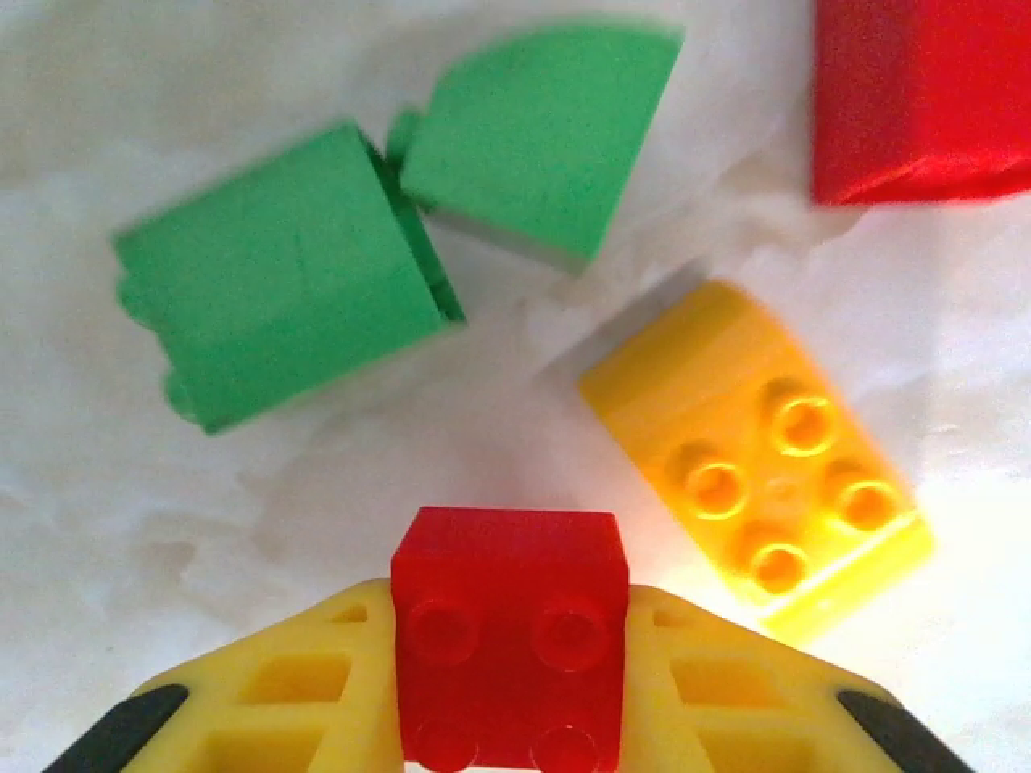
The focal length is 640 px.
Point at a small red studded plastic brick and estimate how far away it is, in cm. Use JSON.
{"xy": [509, 638], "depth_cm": 8.1}
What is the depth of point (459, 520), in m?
0.097
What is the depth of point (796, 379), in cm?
9.6
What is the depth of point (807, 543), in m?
0.098
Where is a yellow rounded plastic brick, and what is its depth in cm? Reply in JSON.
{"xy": [749, 458], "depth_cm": 9.7}
